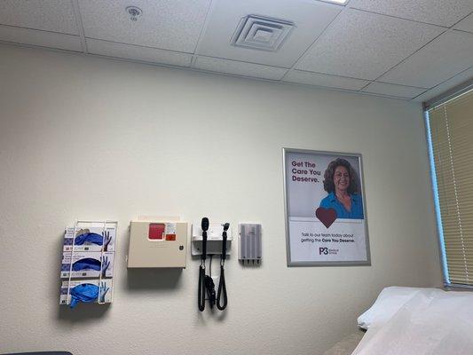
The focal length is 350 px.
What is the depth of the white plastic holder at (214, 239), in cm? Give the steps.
Endpoints: (190, 239), (233, 239)
Physical size: about 23.4 cm
Size in pixels = 233 - 190 = 43 px
Distance from the camera = focal length * physical size / size in pixels = 350 * 23.4 / 43 = 190.5 cm
